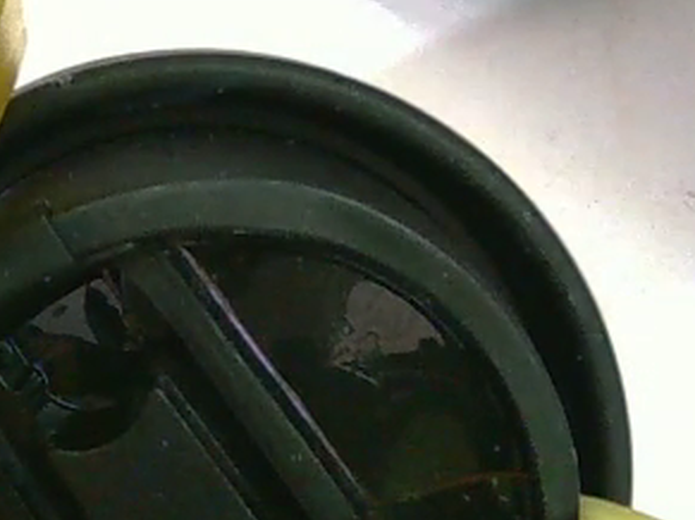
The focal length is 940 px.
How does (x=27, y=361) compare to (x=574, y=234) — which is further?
(x=574, y=234)

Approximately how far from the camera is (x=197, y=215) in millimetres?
76

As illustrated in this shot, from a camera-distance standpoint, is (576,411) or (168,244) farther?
(576,411)

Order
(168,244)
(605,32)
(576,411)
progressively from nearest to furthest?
1. (168,244)
2. (576,411)
3. (605,32)

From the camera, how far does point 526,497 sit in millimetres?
86

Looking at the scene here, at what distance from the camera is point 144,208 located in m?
0.08

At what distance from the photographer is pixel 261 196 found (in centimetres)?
7.8

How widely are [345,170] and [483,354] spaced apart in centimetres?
2.1

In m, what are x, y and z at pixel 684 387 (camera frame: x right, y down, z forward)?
(0.073, 0.028, 0.221)

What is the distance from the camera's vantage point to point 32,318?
78 millimetres

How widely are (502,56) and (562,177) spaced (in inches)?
1.16

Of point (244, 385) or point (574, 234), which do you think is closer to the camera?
point (244, 385)

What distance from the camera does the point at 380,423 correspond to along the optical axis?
84 mm

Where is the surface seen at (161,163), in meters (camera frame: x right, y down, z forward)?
(-0.016, -0.008, 0.081)

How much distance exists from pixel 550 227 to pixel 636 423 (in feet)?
0.45

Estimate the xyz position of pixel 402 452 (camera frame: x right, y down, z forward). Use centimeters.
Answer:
(0.5, 1.7, 8.4)

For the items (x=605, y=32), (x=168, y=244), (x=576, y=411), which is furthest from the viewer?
(x=605, y=32)

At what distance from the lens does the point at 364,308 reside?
8.2 centimetres

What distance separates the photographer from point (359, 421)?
0.08 meters

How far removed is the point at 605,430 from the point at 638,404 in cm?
12.9

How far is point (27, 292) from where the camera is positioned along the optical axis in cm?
7.5

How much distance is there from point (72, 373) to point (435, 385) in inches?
1.23
